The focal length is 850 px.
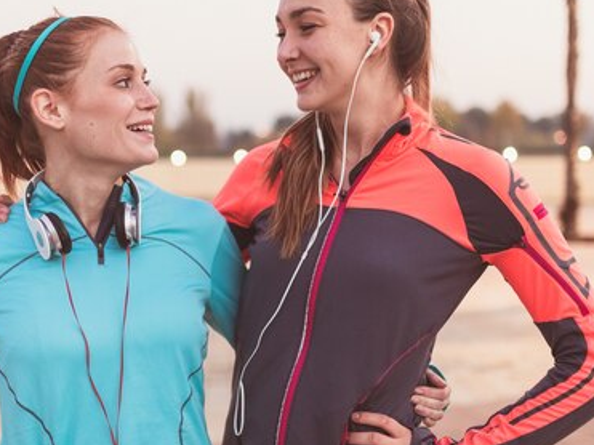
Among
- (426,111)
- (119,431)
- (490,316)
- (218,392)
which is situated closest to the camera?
(119,431)

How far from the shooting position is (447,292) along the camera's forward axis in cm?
178

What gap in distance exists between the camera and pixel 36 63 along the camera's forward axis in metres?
1.85

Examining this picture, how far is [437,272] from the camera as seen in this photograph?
1.75m

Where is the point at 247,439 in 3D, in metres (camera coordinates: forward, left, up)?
(1.87, 0.11, -0.48)

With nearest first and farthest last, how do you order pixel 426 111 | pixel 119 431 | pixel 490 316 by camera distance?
1. pixel 119 431
2. pixel 426 111
3. pixel 490 316

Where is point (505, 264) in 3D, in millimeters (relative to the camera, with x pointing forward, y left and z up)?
(1792, -427, -88)

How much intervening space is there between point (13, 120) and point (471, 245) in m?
1.10

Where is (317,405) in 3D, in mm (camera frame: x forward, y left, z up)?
(1740, -42, -375)

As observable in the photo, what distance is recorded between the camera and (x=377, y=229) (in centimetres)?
176

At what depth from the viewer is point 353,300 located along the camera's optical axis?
1724 mm

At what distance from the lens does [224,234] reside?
2.02 metres

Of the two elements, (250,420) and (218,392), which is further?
(218,392)

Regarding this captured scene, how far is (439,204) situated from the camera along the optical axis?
1.78 m

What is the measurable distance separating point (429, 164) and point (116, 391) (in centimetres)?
80

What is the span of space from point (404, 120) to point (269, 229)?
378 millimetres

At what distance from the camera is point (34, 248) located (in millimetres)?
1741

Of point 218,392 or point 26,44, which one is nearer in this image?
point 26,44

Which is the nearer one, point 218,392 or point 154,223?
point 154,223

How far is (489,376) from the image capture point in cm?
691

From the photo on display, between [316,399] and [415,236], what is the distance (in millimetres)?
390

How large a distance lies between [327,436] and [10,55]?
110 cm

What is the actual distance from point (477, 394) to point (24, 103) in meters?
5.13
